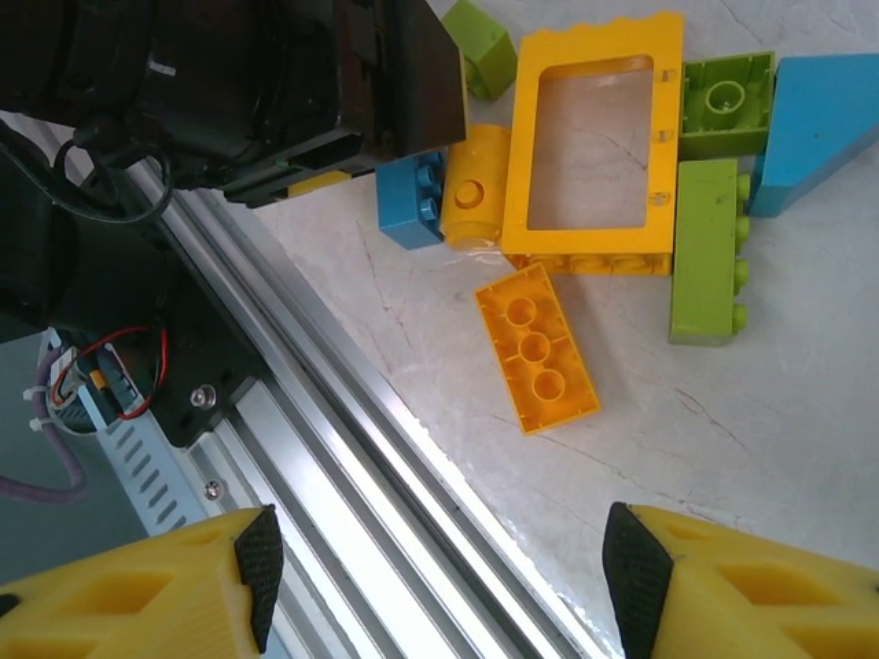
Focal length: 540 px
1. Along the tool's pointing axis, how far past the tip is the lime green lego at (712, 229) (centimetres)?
11.7 cm
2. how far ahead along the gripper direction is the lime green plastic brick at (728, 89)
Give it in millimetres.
157 mm
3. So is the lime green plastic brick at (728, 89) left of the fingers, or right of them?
right
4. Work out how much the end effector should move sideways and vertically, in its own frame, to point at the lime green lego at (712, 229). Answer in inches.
right by 3.8 in / up by 0.8 in
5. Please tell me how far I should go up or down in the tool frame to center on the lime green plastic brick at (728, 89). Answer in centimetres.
up by 6.5 cm
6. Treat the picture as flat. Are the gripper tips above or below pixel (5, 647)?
above
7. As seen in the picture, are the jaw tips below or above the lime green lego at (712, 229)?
below
